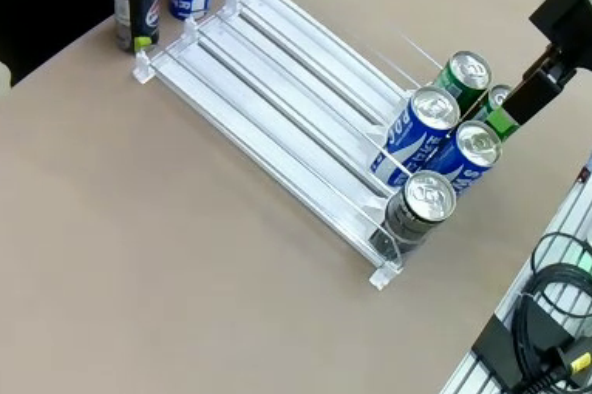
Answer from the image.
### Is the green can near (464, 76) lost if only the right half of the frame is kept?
No

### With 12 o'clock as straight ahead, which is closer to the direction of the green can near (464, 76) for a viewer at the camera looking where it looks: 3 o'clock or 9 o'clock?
3 o'clock

